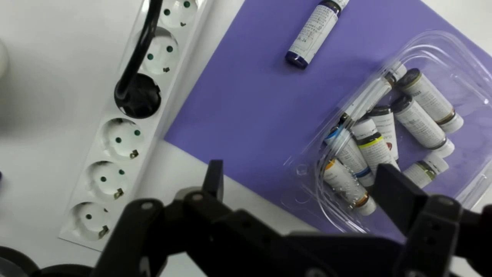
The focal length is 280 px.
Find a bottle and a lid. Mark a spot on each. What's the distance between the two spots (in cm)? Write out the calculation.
Bottle: pixel (323, 18), depth ≈ 26.0 cm
Lid: pixel (451, 126), depth ≈ 29.4 cm
Offset in the image plane ≈ 17.3 cm
Depth offset = 29.4 − 26.0 = 3.4 cm
Total distance = √(offset in the image plane² + depth offset²) = √(17.3² + 3.4²) = 17.6 cm
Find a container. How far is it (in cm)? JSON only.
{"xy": [434, 53], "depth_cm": 29.9}
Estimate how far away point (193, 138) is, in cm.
29.6
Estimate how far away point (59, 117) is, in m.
0.284
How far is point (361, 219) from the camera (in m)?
0.327
